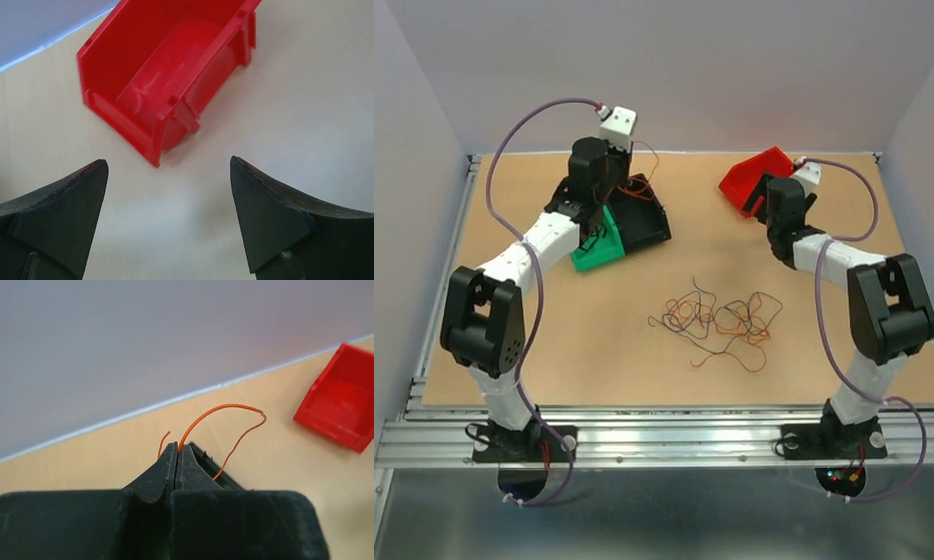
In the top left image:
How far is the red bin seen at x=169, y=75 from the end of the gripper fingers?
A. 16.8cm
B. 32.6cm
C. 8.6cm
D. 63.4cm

A. 16.8cm

